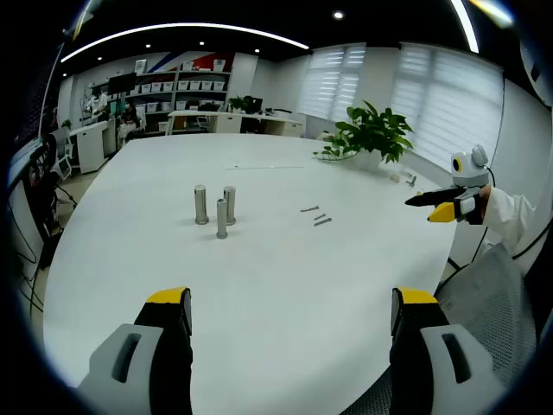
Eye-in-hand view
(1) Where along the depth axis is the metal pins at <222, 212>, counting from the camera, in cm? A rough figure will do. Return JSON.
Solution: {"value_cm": 26}
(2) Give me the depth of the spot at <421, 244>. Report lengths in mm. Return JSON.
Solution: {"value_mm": 340}
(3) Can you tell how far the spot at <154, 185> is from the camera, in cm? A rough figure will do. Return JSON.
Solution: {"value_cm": 41}
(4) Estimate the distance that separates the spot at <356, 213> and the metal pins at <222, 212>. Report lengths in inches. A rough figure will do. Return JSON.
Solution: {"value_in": 12}
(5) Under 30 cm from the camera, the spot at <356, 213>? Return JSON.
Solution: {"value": false}
